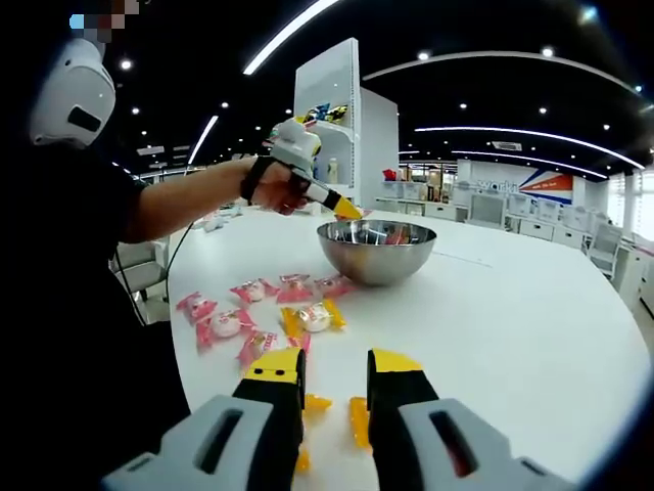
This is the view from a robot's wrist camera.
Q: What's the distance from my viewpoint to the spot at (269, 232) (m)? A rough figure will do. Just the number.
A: 0.76
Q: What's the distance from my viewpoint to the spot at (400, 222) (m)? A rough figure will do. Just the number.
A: 0.41
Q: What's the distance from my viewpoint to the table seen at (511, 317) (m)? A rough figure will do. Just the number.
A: 0.22
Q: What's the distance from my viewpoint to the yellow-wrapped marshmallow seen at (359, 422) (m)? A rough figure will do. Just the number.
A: 0.12
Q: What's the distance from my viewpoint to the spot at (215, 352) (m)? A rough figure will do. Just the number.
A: 0.19
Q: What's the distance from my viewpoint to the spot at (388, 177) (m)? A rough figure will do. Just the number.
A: 2.81
